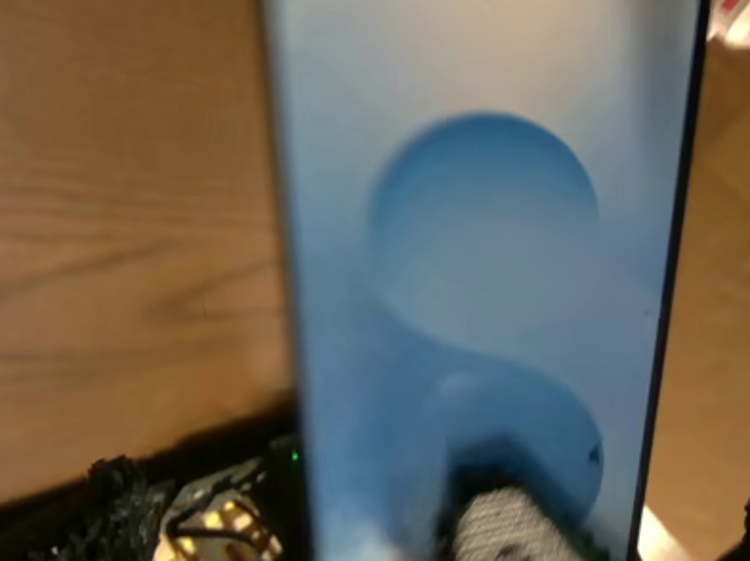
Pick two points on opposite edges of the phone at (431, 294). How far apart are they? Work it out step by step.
True span ≈ 6.9 cm
Edge pixels: (292, 294), (668, 294)
Span in pixels = 668 - 292 = 376 px
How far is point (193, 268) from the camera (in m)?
0.30
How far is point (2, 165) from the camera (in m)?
0.20
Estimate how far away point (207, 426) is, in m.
0.45
